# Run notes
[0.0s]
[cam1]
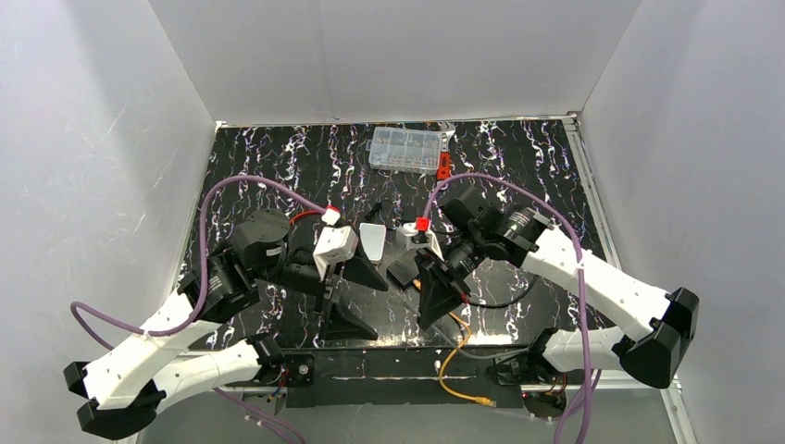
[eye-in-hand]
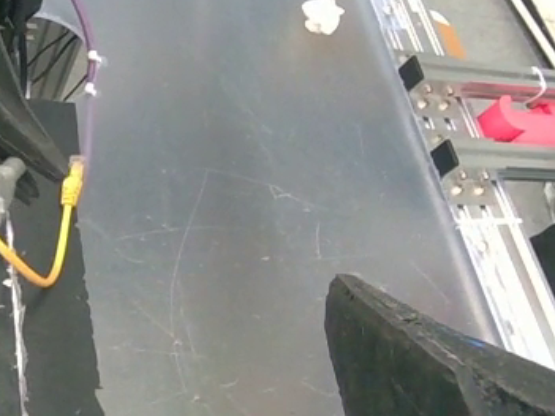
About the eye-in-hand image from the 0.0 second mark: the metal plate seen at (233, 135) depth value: 639 mm
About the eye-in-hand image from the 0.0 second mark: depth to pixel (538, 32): 2557 mm
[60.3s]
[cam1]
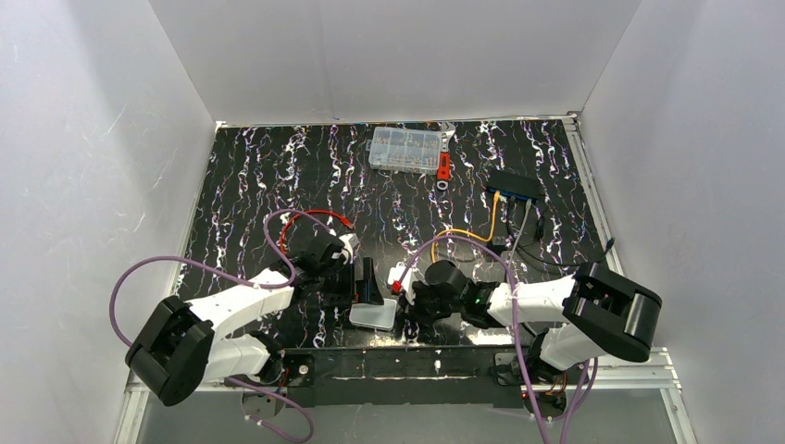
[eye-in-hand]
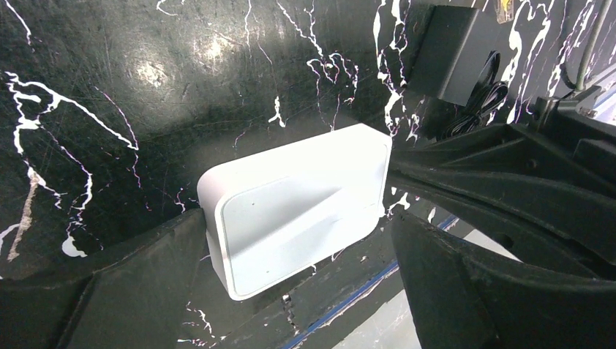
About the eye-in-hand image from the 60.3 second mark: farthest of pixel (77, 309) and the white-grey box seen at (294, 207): the white-grey box seen at (294, 207)
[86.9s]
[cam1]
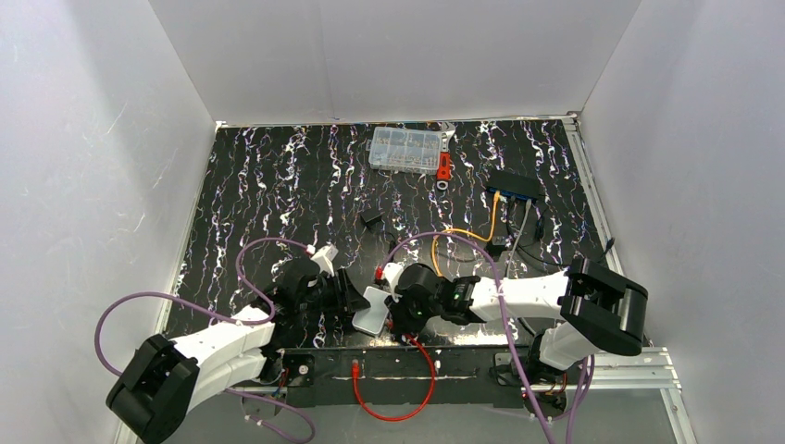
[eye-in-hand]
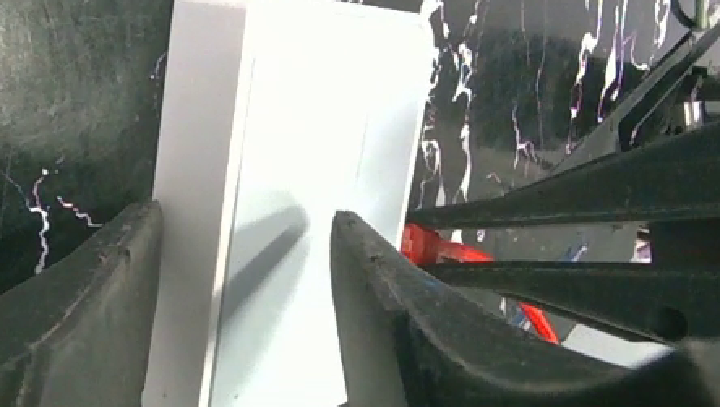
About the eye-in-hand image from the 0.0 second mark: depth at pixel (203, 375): 511 mm
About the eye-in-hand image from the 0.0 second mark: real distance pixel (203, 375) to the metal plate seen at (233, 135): 231 mm
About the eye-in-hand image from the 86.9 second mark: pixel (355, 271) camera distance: 118 mm
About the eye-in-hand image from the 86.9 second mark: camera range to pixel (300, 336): 165 mm
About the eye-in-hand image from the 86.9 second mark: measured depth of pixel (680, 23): 457 mm
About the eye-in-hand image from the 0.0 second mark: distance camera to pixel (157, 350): 501 mm
